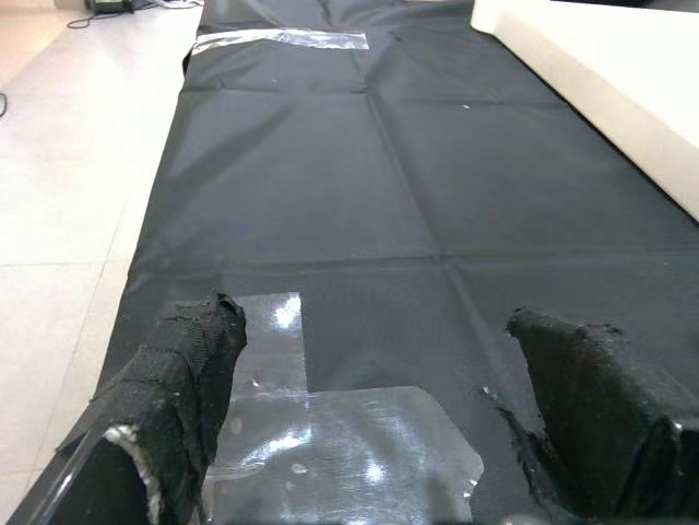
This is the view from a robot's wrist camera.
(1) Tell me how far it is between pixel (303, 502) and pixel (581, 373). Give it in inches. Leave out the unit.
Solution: 4.2
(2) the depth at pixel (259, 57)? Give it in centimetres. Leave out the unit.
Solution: 45.7
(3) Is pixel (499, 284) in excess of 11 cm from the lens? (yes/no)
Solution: yes
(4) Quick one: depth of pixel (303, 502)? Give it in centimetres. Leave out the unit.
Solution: 14.7
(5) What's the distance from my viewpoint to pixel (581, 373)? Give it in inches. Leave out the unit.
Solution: 3.1
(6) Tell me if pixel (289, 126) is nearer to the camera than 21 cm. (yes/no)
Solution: no
